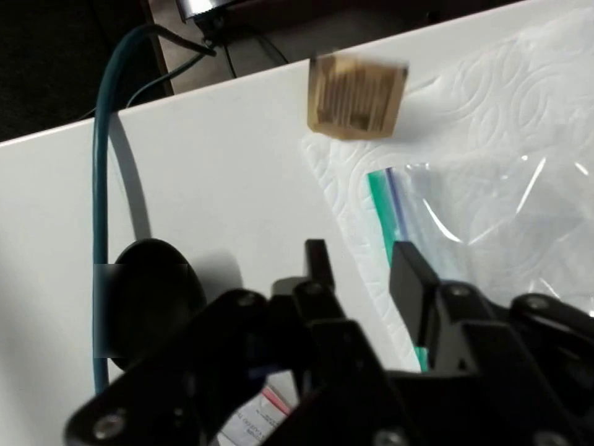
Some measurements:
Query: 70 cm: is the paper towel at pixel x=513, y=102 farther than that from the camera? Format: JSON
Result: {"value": false}
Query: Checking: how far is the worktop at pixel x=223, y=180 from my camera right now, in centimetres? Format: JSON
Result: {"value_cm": 27.9}
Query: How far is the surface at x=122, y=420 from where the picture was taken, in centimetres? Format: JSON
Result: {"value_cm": 7.9}
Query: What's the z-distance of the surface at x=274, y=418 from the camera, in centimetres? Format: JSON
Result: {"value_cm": 30.6}
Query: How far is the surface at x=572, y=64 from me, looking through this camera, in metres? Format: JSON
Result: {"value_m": 0.267}
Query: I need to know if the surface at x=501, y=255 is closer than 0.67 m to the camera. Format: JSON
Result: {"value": true}
